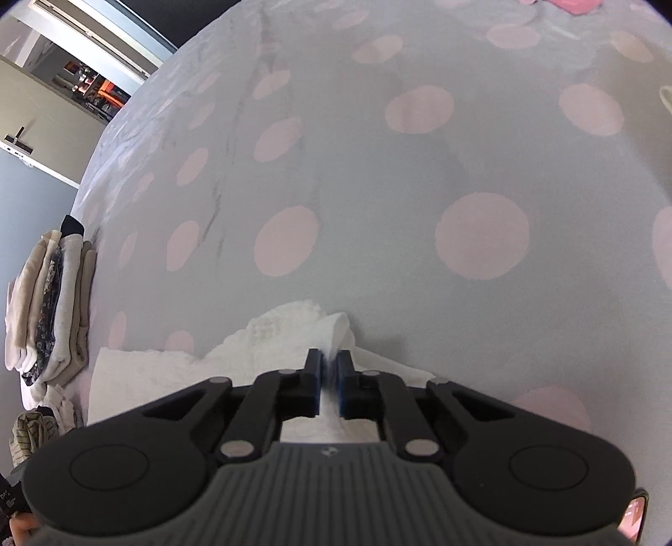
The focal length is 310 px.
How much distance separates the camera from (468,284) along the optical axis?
0.20 meters

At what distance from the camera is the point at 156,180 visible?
1.616 ft

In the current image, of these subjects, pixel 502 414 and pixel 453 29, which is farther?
pixel 453 29

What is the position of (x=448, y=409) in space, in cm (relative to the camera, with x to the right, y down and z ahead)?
(2.8, 3.1, 6.7)

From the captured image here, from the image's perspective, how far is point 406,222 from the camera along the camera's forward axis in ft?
0.79

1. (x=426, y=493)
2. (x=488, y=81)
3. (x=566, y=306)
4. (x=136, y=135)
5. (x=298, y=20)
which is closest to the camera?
(x=426, y=493)

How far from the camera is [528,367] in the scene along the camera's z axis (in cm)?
16.7

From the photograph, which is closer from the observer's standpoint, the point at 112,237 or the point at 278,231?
the point at 278,231

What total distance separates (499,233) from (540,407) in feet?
0.41

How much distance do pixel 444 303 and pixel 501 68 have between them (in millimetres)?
262

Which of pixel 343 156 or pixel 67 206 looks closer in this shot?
pixel 343 156

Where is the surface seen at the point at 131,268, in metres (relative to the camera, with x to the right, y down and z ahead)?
(-0.328, -0.021, 0.436)

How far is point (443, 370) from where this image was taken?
19.4cm

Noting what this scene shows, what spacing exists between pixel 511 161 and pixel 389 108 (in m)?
0.14

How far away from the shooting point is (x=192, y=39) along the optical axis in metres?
0.91

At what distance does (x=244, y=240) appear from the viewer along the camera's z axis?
0.32m

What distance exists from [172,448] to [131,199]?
64.7cm

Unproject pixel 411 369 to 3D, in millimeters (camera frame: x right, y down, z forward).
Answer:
(53, 59, 201)

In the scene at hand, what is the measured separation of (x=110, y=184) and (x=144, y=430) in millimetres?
889

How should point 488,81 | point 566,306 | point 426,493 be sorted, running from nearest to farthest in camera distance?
1. point 426,493
2. point 566,306
3. point 488,81

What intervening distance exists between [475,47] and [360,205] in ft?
0.82

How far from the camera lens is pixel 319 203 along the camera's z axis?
11.29 inches

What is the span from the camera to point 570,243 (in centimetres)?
17.3
